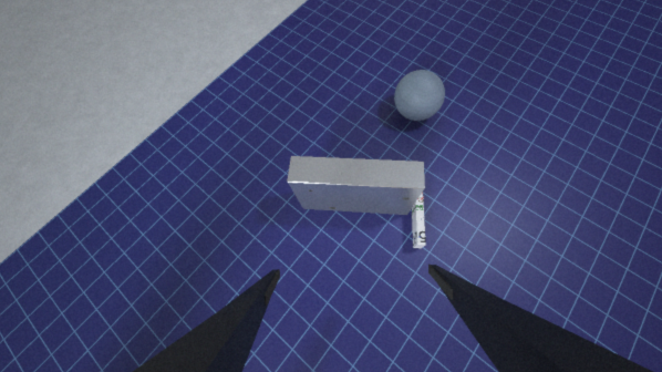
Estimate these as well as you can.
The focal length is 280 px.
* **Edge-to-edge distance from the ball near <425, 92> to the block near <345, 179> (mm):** 85
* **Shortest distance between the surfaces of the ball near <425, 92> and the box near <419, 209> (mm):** 88
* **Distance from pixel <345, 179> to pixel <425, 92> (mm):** 144
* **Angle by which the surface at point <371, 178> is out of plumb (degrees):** 90
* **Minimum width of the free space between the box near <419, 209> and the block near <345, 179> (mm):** 4
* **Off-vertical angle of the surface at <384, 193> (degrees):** 0
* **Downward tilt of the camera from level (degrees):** 68
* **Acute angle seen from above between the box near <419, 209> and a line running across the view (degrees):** 86
